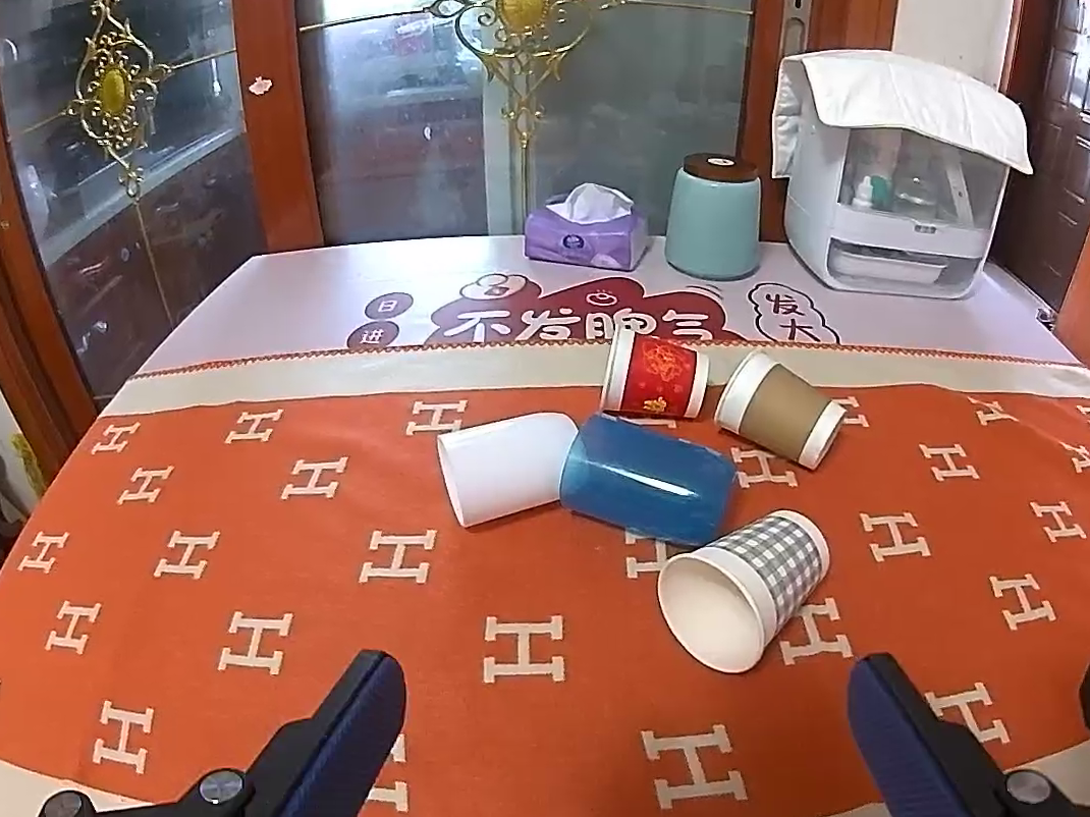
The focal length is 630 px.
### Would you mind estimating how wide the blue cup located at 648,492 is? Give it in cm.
6.6 cm

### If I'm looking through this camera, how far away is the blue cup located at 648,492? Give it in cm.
39.0 cm

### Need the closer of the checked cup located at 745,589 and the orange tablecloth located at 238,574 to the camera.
the checked cup

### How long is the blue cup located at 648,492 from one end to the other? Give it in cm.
10.7 cm

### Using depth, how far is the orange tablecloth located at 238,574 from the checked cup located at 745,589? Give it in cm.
33.3 cm

